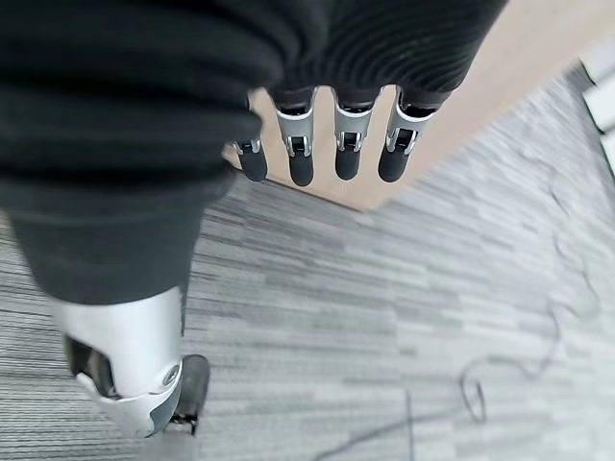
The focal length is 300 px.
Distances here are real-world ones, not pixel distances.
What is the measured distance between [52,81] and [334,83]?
65 mm

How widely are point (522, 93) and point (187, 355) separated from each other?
2.368ft

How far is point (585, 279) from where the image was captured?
1.34 metres

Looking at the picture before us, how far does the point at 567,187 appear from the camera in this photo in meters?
1.57

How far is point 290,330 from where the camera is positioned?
0.66 meters

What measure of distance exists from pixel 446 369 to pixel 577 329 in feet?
2.59

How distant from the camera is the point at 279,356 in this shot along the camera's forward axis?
0.63 m

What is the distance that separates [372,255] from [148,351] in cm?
78.3

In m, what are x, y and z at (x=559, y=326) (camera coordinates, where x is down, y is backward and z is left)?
(0.303, -1.126, -0.997)

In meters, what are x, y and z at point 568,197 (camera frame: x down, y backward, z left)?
(-0.249, -1.540, -1.409)

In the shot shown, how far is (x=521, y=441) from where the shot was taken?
2.815 feet

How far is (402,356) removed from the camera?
768 millimetres

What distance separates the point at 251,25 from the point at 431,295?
945mm

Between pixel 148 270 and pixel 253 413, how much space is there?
0.60m

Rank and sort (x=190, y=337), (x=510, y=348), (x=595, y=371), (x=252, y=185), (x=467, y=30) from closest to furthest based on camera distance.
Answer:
(x=467, y=30), (x=190, y=337), (x=252, y=185), (x=510, y=348), (x=595, y=371)

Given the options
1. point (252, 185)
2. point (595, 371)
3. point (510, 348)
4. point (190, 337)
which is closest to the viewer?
point (190, 337)

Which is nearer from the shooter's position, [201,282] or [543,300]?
[201,282]

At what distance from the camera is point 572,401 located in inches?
40.33

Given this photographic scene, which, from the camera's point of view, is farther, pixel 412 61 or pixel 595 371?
pixel 595 371

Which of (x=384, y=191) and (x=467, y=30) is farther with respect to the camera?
(x=384, y=191)

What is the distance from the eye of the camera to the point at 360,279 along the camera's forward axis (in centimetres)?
79.0

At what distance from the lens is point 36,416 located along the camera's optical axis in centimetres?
43.6

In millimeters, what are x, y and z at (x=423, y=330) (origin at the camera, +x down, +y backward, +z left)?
(234, -827, -353)
